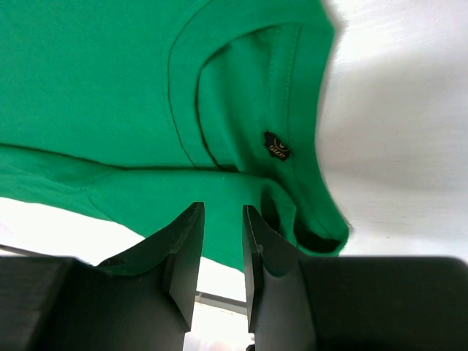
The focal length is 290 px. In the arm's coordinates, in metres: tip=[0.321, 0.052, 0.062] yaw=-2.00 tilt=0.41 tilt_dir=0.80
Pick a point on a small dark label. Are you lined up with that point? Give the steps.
Small dark label: at (277, 145)
Where the gripper would land: (251, 161)
Offset right in the image ≈ 0.015 m
Offset up in the image ≈ 0.017 m
Image right, in the arm's axes = (cos(yaw), sin(yaw)) = (cos(-2.00), sin(-2.00)) = (-0.416, -0.909)
Image up, in the arm's axes = (-sin(yaw), cos(yaw)) = (0.909, -0.416)
Move = offset right × image right + offset up × image up = 0.015 × (-0.416, -0.909) + 0.017 × (0.909, -0.416) = (0.009, -0.021) m
Goal = tip + move = (0.321, 0.052) + (0.009, -0.021) = (0.330, 0.031) m
Length of the move = √(0.009² + (-0.021)²) = 0.023 m
Lined up (within 0.02 m)? 0.023 ≥ 0.02, so no
